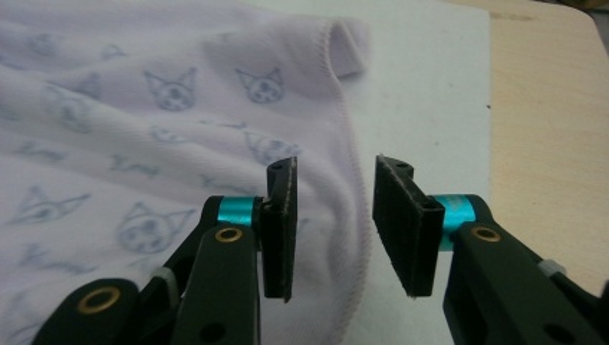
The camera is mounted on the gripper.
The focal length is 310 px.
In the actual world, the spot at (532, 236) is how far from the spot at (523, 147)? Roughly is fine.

7 cm

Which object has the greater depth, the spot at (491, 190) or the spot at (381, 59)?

The spot at (381, 59)

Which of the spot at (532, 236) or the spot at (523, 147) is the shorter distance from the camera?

The spot at (532, 236)

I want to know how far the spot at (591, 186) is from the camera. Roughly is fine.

18 cm

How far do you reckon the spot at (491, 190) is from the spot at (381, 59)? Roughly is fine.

11 cm

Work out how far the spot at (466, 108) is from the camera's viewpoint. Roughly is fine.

19 cm

